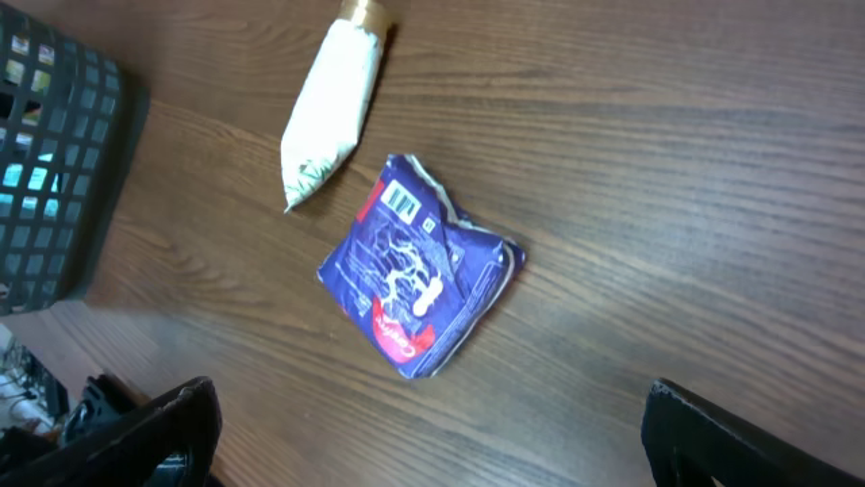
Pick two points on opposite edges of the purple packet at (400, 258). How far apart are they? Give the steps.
True size: about 12.3 cm
Opposite edges: (355, 219), (475, 323)
Size in the image = sqrt((475 - 355)^2 + (323 - 219)^2) = 159 px
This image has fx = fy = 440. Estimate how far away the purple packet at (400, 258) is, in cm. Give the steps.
Depth = focal length * true size / size in the image = 440 * 12.3 / 159 = 34.0 cm
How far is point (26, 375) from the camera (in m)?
2.296
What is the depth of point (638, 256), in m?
0.309
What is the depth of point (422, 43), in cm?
40.5
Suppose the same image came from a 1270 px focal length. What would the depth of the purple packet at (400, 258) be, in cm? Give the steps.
Depth = focal length * true size / size in the image = 1270 * 12.3 / 159 = 98.2 cm
